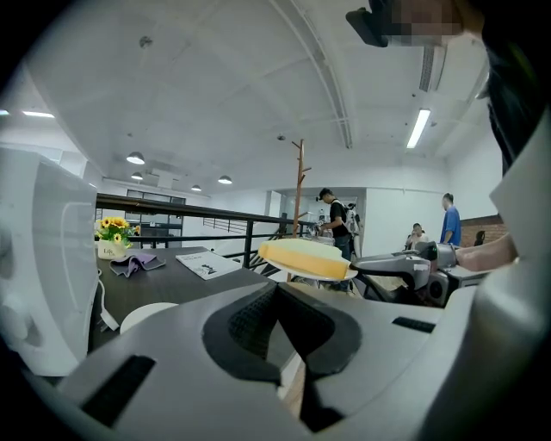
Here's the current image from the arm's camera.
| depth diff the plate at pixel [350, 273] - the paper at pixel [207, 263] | -0.3 m |
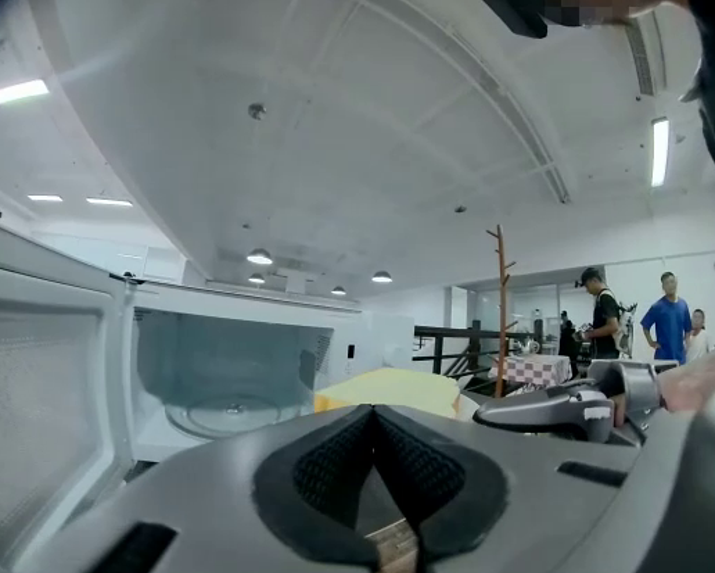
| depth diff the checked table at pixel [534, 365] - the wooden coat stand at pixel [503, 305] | 0.4 m |
